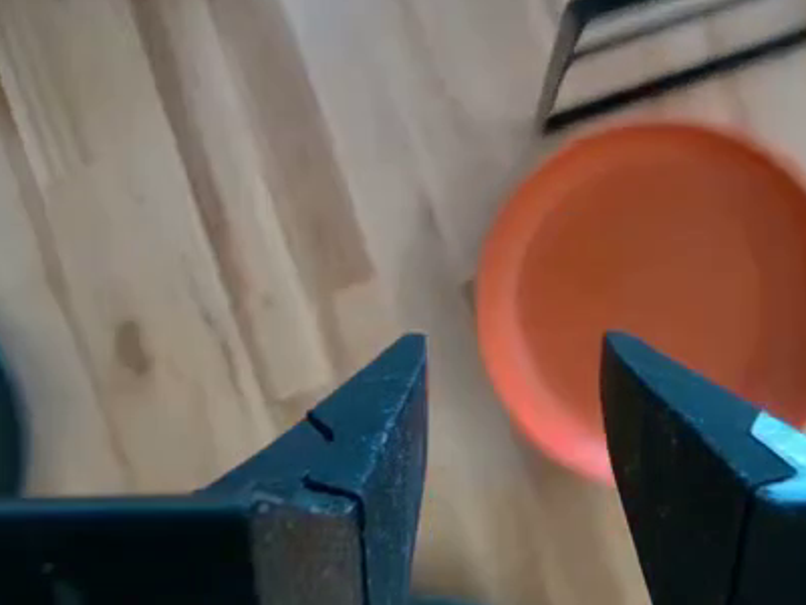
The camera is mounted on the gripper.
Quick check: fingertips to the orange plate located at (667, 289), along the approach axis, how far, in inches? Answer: roughly 9.5 inches
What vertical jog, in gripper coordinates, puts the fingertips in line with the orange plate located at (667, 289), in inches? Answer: down 3.8 inches
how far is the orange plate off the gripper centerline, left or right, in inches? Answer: right 4.2 inches
